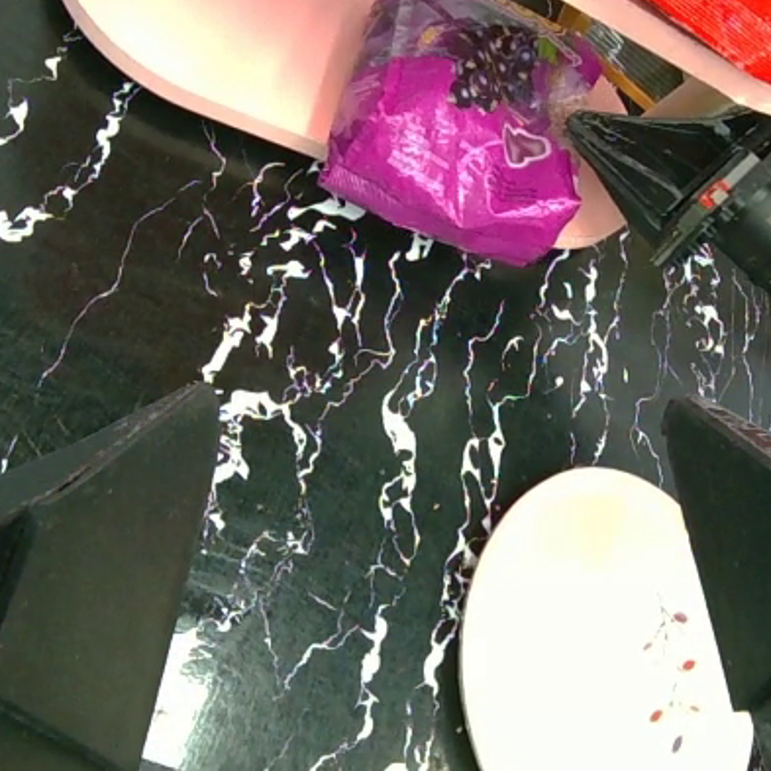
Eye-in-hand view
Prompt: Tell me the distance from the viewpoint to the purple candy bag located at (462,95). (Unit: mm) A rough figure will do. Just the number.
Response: 379

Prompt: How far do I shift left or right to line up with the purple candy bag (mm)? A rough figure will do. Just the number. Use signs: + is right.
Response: 2

